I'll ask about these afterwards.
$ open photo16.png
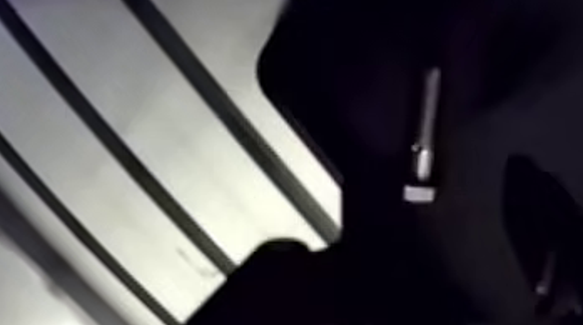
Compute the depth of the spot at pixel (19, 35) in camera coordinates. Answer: 23 centimetres
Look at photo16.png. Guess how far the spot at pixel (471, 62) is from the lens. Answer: 20 centimetres
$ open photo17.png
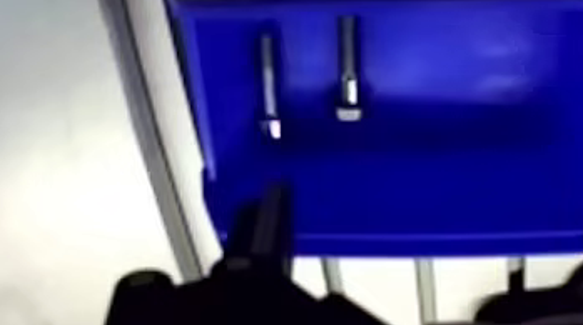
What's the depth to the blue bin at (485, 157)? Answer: 28 centimetres
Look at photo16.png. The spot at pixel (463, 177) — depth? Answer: 23 centimetres
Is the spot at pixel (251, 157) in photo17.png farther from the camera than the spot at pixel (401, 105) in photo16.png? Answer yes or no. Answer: yes
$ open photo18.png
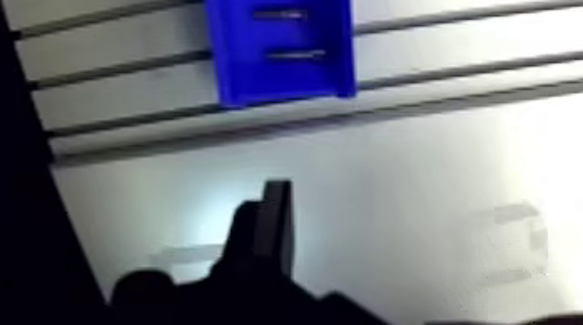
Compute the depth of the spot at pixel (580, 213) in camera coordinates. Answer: 58 centimetres
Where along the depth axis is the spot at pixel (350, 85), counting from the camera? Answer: 47 centimetres
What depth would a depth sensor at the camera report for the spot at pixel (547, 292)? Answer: 63 centimetres
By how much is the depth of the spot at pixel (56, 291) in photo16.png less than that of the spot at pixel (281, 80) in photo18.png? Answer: 22 centimetres
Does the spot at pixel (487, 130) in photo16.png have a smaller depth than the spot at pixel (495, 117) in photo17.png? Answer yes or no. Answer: yes
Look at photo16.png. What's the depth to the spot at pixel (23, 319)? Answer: 30 centimetres
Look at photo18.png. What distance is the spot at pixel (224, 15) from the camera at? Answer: 47 centimetres
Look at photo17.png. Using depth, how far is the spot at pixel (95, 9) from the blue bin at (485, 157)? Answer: 19 centimetres
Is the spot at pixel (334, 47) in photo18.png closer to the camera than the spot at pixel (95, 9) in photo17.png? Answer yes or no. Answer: no
